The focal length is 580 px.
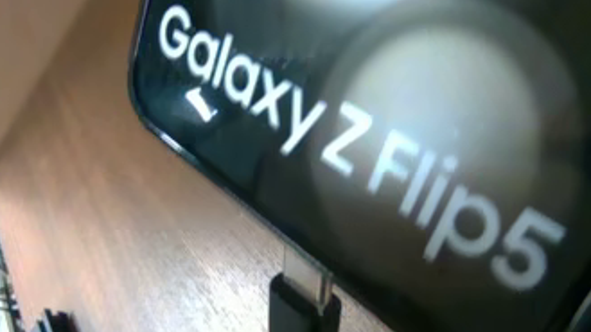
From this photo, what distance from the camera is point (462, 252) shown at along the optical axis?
54mm

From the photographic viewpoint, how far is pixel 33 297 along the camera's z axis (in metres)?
0.585

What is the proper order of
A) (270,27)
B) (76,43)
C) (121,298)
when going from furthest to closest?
(76,43) > (121,298) > (270,27)

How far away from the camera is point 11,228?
67.4 centimetres

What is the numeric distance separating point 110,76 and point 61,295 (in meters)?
0.240

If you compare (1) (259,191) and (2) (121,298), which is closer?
(1) (259,191)

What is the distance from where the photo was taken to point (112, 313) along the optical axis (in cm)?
48.4

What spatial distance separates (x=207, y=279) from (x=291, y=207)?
0.370 metres

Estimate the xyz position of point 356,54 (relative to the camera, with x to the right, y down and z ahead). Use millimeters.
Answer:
(6, -12, 62)

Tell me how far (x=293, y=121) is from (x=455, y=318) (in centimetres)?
2.8

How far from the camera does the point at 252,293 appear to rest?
0.388m

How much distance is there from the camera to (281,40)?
6.8 cm

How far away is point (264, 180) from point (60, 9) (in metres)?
0.772

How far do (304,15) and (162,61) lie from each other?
2.4 centimetres

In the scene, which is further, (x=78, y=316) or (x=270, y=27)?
(x=78, y=316)

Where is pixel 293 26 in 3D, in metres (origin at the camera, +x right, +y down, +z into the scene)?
(0.000, -0.016, 0.067)

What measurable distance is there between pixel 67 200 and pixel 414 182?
0.603m

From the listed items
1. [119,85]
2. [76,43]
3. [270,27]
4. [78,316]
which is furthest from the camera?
[76,43]

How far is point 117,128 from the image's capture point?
0.593m

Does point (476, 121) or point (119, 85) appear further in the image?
point (119, 85)

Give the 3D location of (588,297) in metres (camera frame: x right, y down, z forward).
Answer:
(0.025, 0.011, 0.049)

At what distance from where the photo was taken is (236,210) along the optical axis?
0.431 metres

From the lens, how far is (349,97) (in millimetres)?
62
